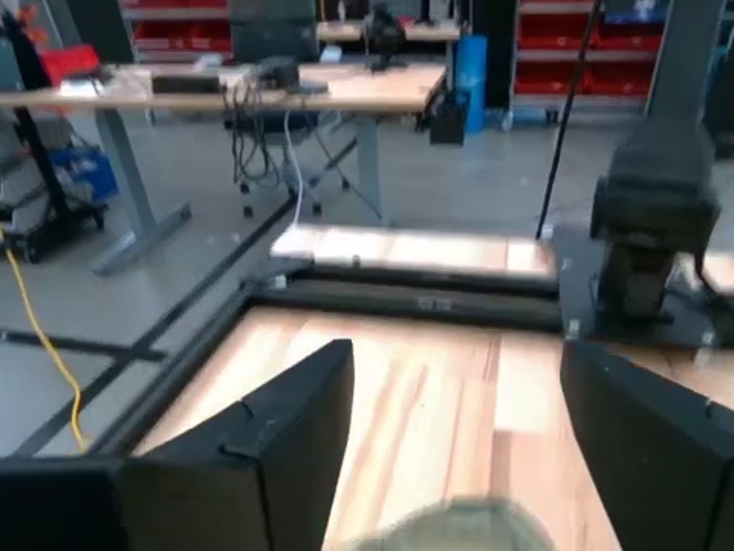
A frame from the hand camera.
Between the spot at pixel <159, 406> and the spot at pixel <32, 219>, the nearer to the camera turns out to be the spot at pixel <159, 406>.
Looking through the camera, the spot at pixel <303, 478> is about 8 centimeters away.
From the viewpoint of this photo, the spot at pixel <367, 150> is 222 centimeters away.
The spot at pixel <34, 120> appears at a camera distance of 246 centimeters.
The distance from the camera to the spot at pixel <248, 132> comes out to 228 centimeters.
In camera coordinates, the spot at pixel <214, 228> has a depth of 272 centimeters.
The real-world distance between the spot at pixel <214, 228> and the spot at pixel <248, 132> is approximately 65 centimeters.
